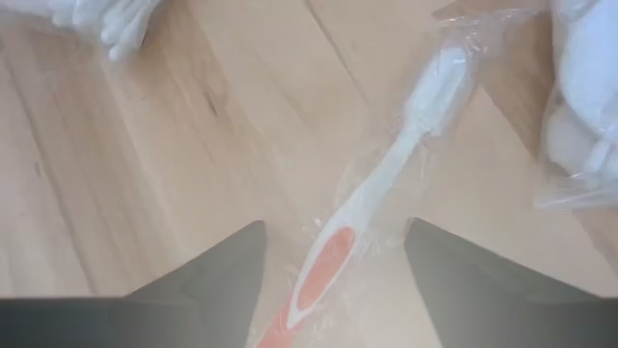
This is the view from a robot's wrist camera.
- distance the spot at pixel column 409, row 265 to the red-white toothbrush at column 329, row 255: 2.7 centimeters
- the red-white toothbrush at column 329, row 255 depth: 10.0 centimeters
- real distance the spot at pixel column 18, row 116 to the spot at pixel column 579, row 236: 20.8 centimeters
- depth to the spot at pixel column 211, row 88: 11.8 centimeters
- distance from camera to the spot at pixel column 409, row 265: 10.3 centimeters
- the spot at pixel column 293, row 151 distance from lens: 11.3 centimeters
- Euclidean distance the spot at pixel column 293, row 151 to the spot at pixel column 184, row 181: 4.0 centimeters
